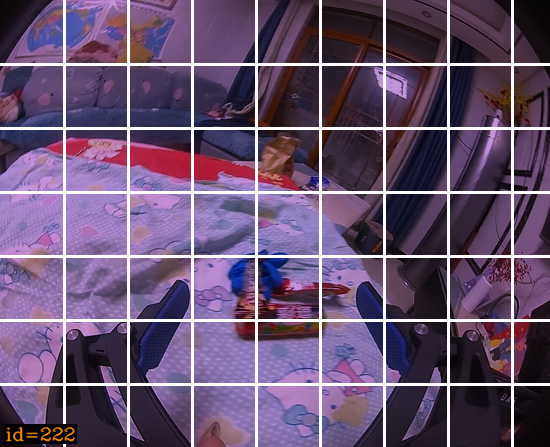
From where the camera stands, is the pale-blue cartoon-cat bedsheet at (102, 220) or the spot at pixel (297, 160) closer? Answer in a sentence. That's the pale-blue cartoon-cat bedsheet at (102, 220).
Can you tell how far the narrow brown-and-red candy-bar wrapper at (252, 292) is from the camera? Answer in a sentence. The depth is 18.5 centimetres.
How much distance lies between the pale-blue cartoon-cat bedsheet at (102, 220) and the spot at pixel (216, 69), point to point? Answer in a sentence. I'd say 332.2 centimetres.
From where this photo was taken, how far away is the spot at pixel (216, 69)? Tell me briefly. Roughly 245.9 centimetres from the viewpoint.
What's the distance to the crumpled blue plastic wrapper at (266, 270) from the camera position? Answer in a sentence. It's roughly 22.9 centimetres from the lens.
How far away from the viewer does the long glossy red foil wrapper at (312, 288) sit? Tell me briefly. Maybe 23.9 centimetres.
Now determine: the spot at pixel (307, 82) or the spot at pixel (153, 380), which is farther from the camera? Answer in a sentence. The spot at pixel (307, 82), it's more distant.
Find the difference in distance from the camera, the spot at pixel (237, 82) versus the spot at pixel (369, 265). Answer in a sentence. It's 56.1 centimetres deeper.
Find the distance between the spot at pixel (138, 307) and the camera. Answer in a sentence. It's about 15.1 centimetres away.
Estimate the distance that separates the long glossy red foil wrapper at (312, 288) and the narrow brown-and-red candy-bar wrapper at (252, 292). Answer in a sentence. My estimate is 8.6 centimetres.
